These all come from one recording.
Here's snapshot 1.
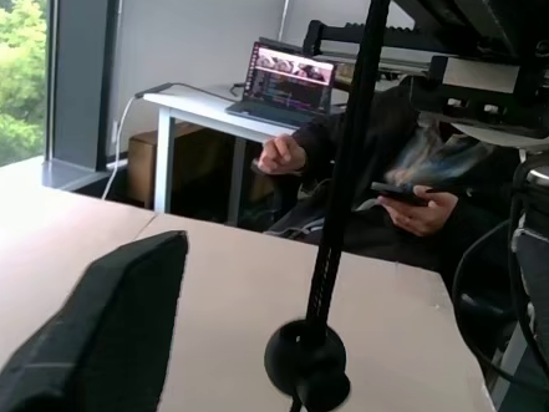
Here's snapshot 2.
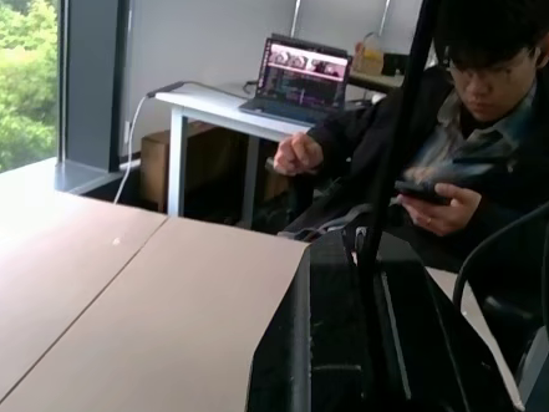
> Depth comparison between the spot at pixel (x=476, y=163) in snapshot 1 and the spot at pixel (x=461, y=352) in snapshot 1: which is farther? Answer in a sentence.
For the spot at pixel (x=476, y=163) in snapshot 1 versus the spot at pixel (x=461, y=352) in snapshot 1, the deeper object is the spot at pixel (x=476, y=163) in snapshot 1.
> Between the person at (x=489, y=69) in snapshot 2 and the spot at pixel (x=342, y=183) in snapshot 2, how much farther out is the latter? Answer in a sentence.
How much farther the spot at pixel (x=342, y=183) in snapshot 2 is than the person at (x=489, y=69) in snapshot 2 from the camera: 9.4 inches.
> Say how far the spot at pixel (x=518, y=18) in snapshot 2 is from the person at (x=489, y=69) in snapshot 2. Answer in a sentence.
The distance of the spot at pixel (x=518, y=18) in snapshot 2 from the person at (x=489, y=69) in snapshot 2 is about 3.5 inches.
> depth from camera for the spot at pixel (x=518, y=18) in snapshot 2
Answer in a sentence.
The distance from the camera to the spot at pixel (x=518, y=18) in snapshot 2 is 30.7 inches.
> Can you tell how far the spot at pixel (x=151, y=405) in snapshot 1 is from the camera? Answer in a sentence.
Measured from the camera, the spot at pixel (x=151, y=405) in snapshot 1 is 3.3 inches away.
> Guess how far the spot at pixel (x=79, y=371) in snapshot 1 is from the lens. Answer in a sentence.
The z-distance from the camera to the spot at pixel (x=79, y=371) in snapshot 1 is 2.4 inches.
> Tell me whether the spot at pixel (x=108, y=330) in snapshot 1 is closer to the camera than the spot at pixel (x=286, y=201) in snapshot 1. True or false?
true
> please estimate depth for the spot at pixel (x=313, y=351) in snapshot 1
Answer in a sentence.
Looking through the camera, the spot at pixel (x=313, y=351) in snapshot 1 is about 4.6 inches away.
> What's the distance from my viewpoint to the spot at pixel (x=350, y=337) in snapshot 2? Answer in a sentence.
The spot at pixel (x=350, y=337) in snapshot 2 sits 2.5 inches from the camera.
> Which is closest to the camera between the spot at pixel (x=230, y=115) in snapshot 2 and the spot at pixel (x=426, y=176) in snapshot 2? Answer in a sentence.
Measured from the camera, the closer of the spot at pixel (x=230, y=115) in snapshot 2 and the spot at pixel (x=426, y=176) in snapshot 2 is the spot at pixel (x=426, y=176) in snapshot 2.
